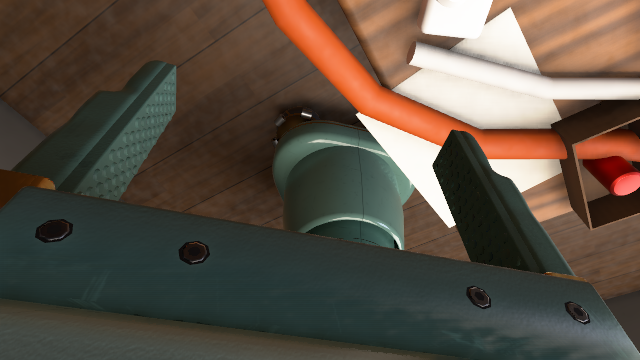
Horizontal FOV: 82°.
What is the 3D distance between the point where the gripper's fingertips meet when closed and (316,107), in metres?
1.162

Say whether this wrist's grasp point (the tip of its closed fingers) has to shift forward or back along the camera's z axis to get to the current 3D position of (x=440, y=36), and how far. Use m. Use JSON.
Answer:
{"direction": "forward", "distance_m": 0.296}

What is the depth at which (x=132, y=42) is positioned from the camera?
1.157m

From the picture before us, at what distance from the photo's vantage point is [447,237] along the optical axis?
5.506 ft

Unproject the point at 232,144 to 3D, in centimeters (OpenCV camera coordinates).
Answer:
(-32.9, -13.4, 138.2)

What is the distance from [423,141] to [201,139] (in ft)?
3.376

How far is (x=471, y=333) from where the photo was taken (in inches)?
2.37

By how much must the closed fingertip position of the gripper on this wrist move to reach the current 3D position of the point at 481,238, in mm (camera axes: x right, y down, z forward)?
(54, 44, -32)

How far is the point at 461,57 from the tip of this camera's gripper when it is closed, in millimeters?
353

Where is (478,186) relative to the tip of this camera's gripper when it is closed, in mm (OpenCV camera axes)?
(56, 27, -24)

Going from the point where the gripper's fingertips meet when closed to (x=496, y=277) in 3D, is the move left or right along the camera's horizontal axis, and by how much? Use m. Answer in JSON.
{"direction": "right", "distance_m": 0.036}

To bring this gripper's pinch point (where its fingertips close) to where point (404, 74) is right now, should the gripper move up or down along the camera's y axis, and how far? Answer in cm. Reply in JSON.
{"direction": "up", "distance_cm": 11.2}

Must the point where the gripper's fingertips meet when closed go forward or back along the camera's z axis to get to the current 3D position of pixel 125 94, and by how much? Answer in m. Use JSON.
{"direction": "back", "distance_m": 0.040}

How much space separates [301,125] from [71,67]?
31.12 inches

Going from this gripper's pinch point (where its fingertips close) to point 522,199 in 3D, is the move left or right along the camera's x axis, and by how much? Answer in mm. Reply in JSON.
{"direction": "right", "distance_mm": 69}

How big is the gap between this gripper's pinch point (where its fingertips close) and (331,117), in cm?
118.0

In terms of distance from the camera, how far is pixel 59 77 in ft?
4.025

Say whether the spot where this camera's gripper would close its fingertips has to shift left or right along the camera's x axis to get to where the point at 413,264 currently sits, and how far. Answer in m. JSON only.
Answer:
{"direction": "right", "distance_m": 0.019}

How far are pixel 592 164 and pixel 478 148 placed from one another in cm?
50.4

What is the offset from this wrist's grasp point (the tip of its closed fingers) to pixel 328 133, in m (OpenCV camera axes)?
(0.026, -0.111, 0.925)
